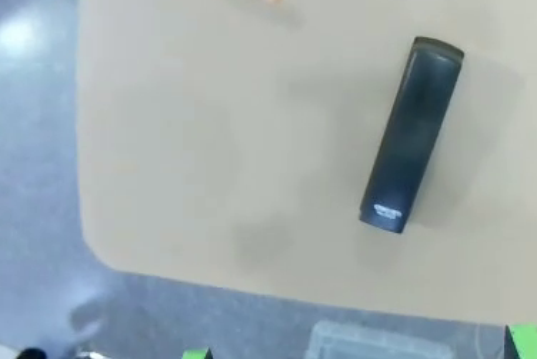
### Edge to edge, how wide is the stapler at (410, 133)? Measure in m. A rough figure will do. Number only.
0.03

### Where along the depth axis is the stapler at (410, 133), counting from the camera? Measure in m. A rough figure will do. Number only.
0.29

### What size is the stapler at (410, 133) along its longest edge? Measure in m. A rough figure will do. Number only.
0.12

